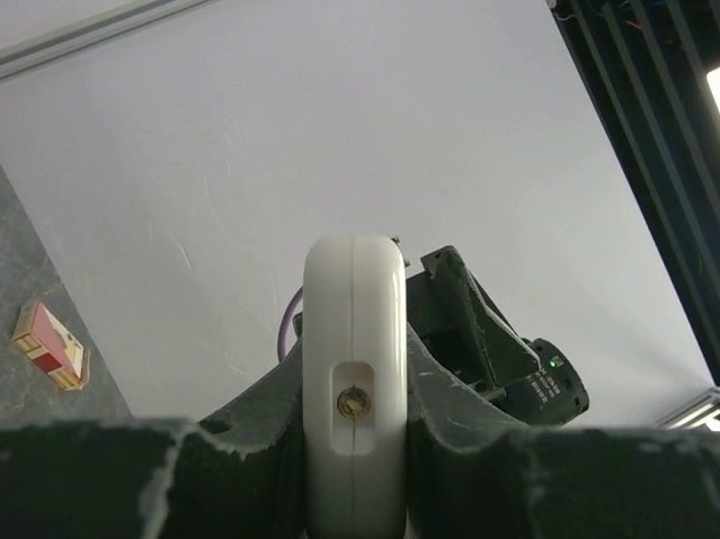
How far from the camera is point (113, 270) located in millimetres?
746

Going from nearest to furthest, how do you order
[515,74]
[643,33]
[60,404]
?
[60,404] → [515,74] → [643,33]

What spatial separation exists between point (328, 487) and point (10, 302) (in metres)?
0.615

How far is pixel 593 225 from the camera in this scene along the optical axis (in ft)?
2.870

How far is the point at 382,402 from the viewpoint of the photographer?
0.237 feet

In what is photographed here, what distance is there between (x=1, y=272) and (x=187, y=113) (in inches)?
13.90

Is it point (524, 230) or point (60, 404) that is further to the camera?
point (524, 230)

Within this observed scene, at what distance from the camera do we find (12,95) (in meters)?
0.724

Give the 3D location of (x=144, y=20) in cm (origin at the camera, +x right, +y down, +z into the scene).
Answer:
(-33.0, -38.2, 74.6)

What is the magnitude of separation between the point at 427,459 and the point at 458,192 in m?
0.794

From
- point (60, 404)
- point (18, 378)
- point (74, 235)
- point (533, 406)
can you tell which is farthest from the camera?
point (74, 235)

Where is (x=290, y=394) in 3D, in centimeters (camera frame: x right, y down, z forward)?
(-1.3, 2.3, 8.9)

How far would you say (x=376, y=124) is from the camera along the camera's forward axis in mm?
811

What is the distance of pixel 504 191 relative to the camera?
0.847 meters

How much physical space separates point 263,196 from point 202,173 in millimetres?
100

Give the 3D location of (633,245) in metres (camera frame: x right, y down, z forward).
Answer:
(0.507, -0.044, 0.890)

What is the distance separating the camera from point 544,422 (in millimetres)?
294

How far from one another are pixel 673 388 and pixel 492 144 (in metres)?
0.579

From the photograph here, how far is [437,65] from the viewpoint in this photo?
2.708 ft

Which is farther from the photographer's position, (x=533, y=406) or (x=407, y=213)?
(x=407, y=213)

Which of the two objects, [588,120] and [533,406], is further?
[588,120]

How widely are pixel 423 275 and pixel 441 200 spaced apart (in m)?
0.563

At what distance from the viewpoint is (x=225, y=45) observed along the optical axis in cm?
77.4
